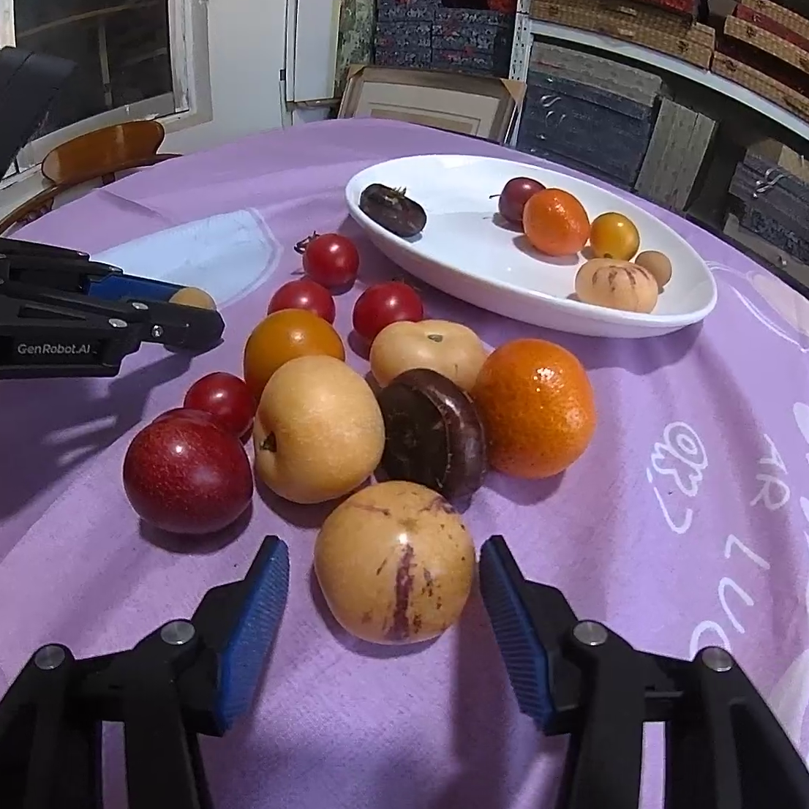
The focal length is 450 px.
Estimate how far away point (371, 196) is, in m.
0.241
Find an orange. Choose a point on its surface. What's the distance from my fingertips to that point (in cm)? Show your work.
Where the fingertips would meet: pixel (385, 559), depth ~ 12.9 cm
Orange: pixel (533, 391), depth ~ 13.4 cm
Forward = object depth - fingertip depth = 13.4 - 12.9 = 0.5 cm
Right of the fingertips ~ 4.6 cm
Down from the fingertips ~ -5.0 cm
Distance = sqrt(forward**2 + right**2 + down**2) = sqrt(0.5**2 + 4.6**2 + (-5.0)**2) = 6.8 cm
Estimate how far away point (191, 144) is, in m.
1.096
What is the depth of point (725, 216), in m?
0.872
